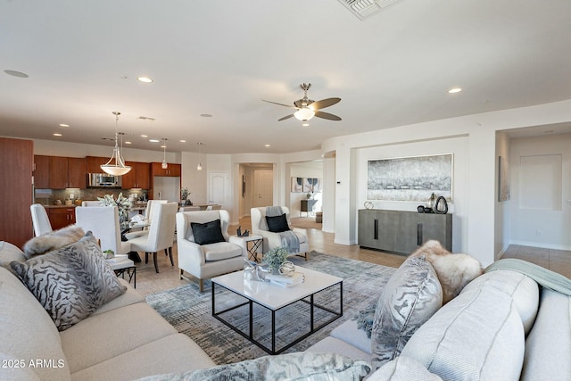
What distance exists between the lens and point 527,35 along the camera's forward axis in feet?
7.35

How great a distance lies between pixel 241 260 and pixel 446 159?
4344 millimetres

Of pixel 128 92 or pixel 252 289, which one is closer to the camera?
pixel 252 289

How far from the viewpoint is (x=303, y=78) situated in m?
3.10

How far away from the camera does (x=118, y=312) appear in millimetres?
1781

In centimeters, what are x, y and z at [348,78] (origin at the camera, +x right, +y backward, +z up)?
(75, -312, 132)

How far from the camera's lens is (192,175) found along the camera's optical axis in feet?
30.3

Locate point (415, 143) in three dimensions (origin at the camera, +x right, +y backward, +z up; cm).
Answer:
(275, -557, 100)

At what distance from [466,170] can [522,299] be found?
15.1 ft

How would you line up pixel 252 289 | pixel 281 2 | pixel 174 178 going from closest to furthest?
1. pixel 281 2
2. pixel 252 289
3. pixel 174 178

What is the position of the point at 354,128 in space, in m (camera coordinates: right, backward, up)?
(1.49, -5.67, 1.33)

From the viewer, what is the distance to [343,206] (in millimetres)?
6426

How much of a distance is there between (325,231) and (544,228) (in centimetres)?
507

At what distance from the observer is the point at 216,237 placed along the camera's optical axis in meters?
3.95

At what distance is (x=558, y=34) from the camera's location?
2.22 metres

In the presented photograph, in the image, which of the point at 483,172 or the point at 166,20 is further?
the point at 483,172

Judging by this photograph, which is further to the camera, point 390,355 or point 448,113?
point 448,113

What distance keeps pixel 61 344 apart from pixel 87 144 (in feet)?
27.1

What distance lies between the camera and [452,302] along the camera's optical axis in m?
1.01

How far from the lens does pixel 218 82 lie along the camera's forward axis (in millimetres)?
3254

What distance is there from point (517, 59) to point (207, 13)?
9.87 feet

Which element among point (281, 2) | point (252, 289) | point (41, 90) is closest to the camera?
point (281, 2)

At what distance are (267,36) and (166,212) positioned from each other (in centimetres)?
309
